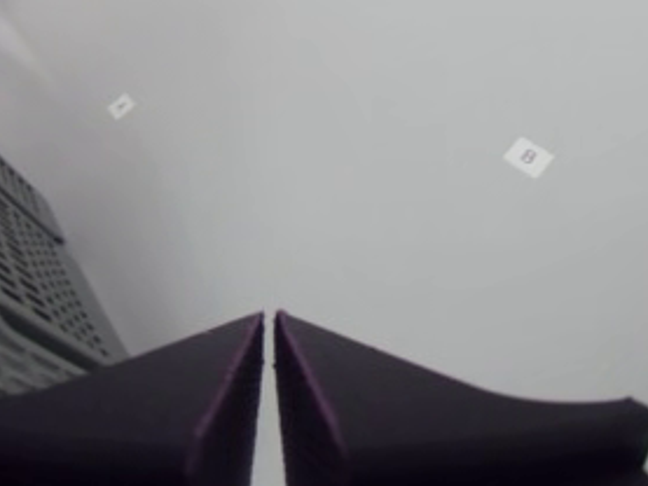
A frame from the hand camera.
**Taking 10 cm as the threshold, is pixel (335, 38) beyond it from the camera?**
Yes

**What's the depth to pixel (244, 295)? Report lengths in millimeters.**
219 mm.

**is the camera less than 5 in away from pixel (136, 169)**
No

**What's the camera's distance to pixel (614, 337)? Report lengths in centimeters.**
Estimated at 17.0 cm.

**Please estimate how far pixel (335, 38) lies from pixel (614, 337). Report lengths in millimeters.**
Somewhere around 212 mm.

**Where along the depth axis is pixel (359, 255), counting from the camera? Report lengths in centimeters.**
21.4 cm or so.

